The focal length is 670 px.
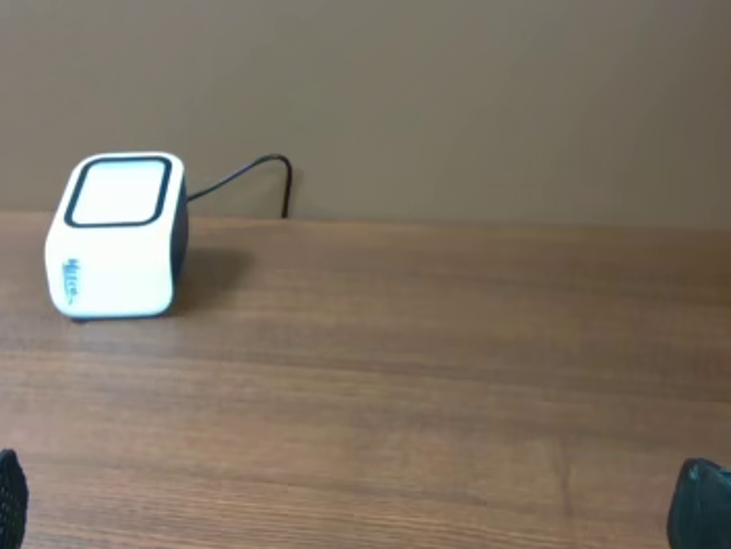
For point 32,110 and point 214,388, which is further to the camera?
point 32,110

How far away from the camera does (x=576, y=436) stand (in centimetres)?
37.8

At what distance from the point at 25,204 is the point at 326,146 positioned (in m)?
0.32

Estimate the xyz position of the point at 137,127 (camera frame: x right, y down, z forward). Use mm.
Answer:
(-213, -138, 616)

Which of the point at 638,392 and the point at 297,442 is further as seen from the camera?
the point at 638,392

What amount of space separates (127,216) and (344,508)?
271 mm

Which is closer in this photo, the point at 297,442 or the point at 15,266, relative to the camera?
the point at 297,442

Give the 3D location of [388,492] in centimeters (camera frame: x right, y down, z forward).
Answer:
(1.1, 10.8, 34.1)

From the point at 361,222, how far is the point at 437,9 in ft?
0.66

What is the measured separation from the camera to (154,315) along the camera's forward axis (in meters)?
0.49

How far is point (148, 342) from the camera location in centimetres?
46.0

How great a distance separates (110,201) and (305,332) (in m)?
0.18

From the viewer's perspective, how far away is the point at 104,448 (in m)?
0.37

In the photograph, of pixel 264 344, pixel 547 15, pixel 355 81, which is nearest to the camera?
pixel 264 344

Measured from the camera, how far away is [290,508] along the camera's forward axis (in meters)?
0.33

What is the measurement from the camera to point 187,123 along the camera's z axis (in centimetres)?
60.9

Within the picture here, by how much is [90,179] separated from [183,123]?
12.6 cm

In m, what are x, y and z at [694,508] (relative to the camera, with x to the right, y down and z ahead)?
(0.044, 0.031, 0.091)

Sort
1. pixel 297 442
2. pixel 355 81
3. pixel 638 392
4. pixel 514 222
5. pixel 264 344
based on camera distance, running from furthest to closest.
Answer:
1. pixel 514 222
2. pixel 355 81
3. pixel 264 344
4. pixel 638 392
5. pixel 297 442

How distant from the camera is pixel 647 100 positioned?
1.842 ft

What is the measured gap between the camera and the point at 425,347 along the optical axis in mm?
453

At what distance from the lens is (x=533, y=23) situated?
0.54 meters

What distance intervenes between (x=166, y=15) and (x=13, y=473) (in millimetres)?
547
